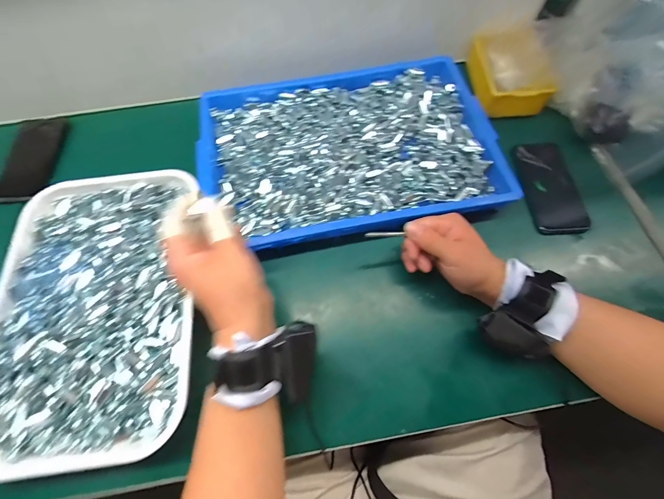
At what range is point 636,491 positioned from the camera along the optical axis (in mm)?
556

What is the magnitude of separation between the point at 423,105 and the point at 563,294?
0.339 metres

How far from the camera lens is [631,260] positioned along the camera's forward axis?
16.50 inches

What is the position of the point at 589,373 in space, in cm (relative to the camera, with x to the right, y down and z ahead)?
(28.3, 13.6, 32.5)

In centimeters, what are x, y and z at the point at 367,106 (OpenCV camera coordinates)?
(6.1, -24.4, 50.4)

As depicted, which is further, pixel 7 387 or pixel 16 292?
pixel 16 292

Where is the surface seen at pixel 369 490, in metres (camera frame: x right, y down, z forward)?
(0.051, 0.332, 0.408)

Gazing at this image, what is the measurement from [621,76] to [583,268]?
0.785 ft

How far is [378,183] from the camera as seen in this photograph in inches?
16.76

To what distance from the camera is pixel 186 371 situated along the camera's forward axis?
0.317m

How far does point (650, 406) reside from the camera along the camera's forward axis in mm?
300

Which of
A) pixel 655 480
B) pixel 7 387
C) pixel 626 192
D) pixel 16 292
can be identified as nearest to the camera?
pixel 7 387

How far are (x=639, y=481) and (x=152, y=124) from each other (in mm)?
1156

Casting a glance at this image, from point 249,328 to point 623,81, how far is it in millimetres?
510

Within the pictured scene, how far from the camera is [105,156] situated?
550 millimetres

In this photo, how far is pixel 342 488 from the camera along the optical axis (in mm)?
417

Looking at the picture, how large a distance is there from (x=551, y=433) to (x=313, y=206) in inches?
27.28

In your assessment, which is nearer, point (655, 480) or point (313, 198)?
point (313, 198)

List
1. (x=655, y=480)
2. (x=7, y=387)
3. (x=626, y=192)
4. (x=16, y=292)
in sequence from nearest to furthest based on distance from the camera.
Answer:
1. (x=7, y=387)
2. (x=16, y=292)
3. (x=626, y=192)
4. (x=655, y=480)

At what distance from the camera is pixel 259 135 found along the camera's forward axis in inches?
18.92

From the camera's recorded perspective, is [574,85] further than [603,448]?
No

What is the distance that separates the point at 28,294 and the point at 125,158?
0.314 meters

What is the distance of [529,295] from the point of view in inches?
12.45
